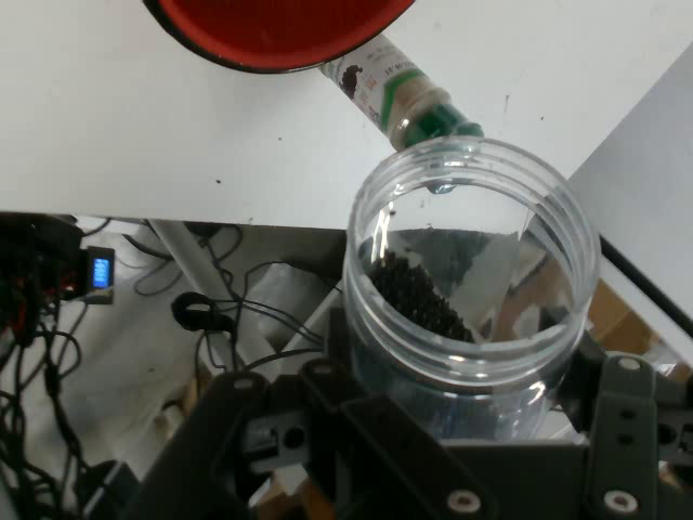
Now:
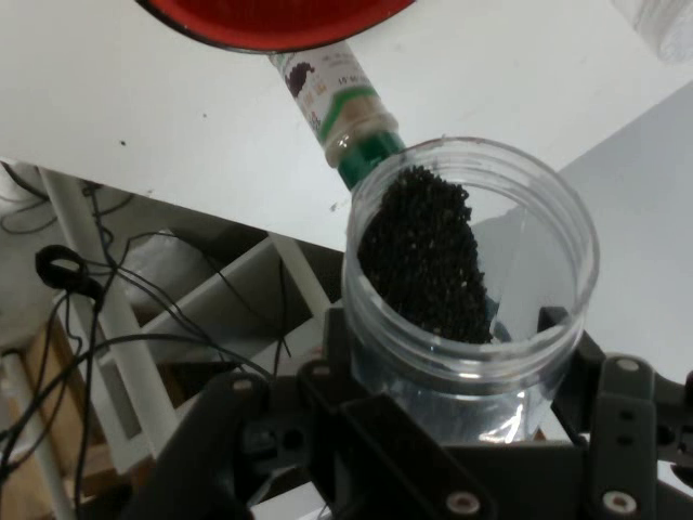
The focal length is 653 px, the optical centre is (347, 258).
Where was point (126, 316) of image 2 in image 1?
[260, 342]
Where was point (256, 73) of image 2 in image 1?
[316, 88]
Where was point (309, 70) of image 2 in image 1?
[358, 71]
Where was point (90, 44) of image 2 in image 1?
[170, 103]
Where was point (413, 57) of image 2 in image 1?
[455, 31]
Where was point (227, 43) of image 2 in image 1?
[278, 67]
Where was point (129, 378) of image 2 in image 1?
hidden
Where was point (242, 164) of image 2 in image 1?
[323, 173]
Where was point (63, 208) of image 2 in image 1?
[184, 260]
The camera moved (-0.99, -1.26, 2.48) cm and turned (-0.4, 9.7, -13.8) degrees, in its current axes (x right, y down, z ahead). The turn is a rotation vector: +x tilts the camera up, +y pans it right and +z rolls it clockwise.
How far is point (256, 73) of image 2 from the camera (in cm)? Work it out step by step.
In image 1: (316, 88)
Lens distortion: small
Corrected for the turn = (316, 88) rotated by (0.4, -9.7, 13.8) degrees = (248, 64)
Disparity in y = 64 - 73 = -9 px, too small to triangulate
Estimated depth ~ 34.4 cm
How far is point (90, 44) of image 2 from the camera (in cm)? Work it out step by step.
In image 1: (170, 103)
Lens distortion: small
Corrected for the turn = (170, 103) rotated by (0.4, -9.7, 13.8) degrees = (92, 35)
Disparity in y = 35 - 44 = -9 px, too small to triangulate
Estimated depth ~ 27.8 cm
